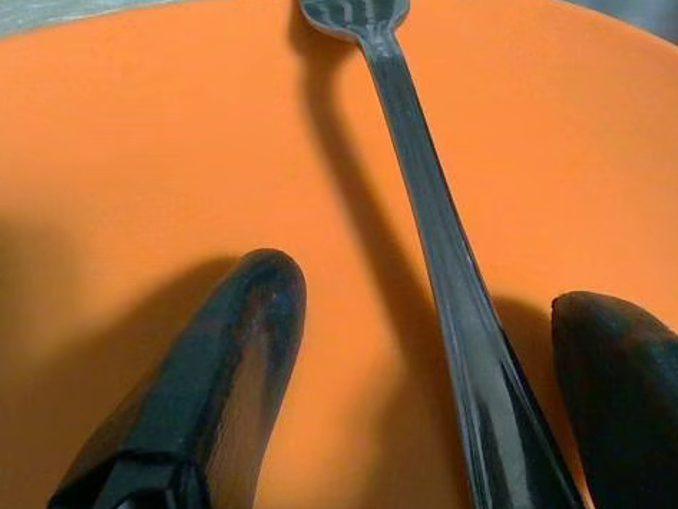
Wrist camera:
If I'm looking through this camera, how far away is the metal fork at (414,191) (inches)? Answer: 4.5 inches
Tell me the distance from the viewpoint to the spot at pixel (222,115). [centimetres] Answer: 13.4 centimetres
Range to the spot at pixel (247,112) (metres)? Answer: 0.133 metres
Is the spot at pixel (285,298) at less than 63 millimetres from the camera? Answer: No
